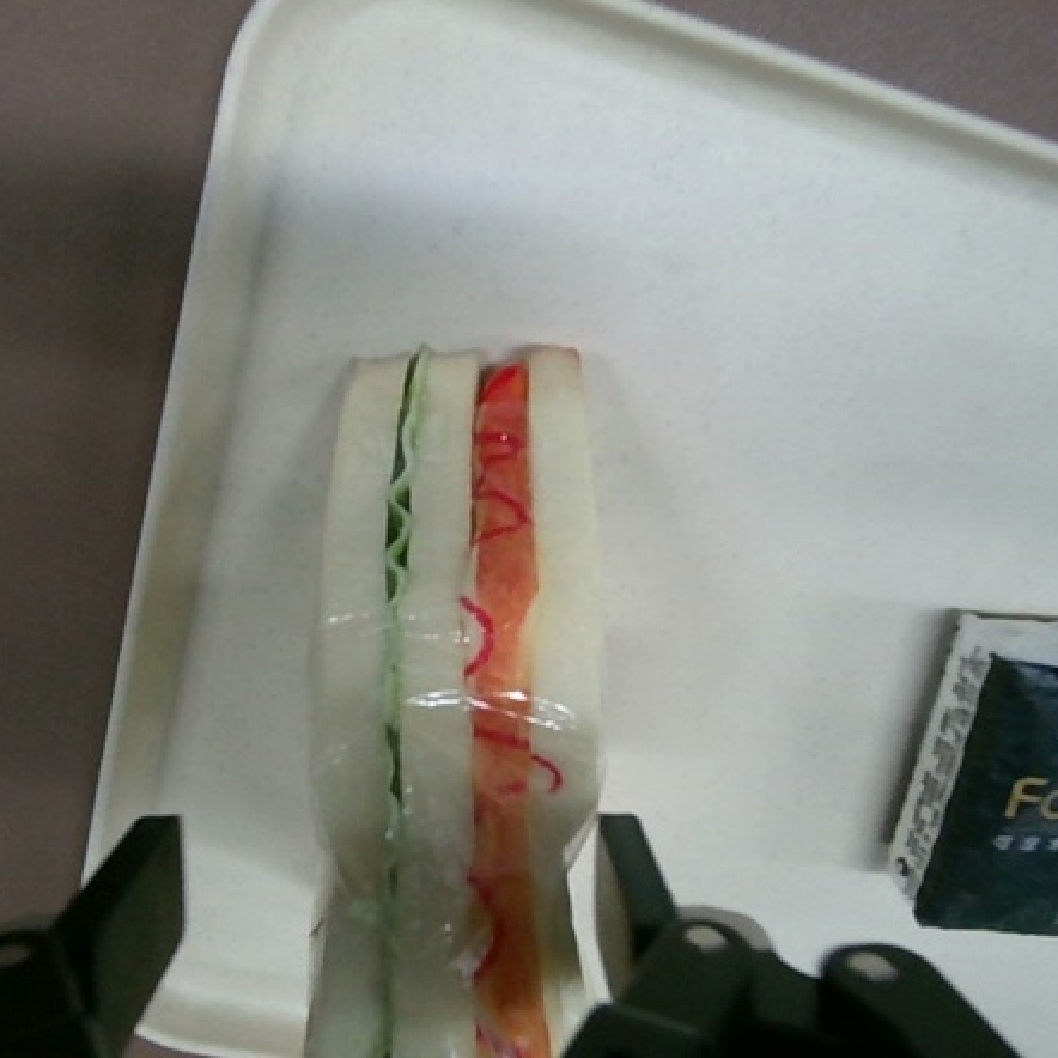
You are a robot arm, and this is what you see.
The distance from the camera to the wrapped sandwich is 6 in.
